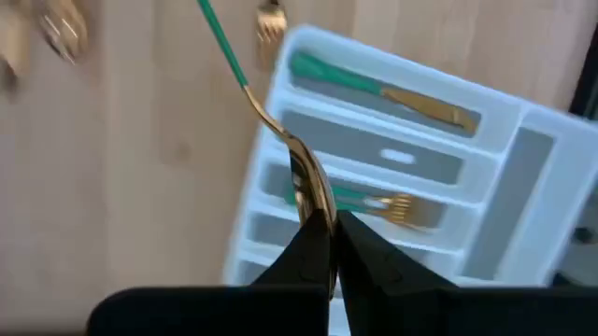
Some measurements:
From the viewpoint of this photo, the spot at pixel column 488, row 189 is 33.2 cm away.
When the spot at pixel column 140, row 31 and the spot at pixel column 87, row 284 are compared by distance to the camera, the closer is the spot at pixel column 140, row 31.
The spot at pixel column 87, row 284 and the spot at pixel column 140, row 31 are 27.5 cm apart.
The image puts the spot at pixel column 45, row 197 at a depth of 30.2 cm.
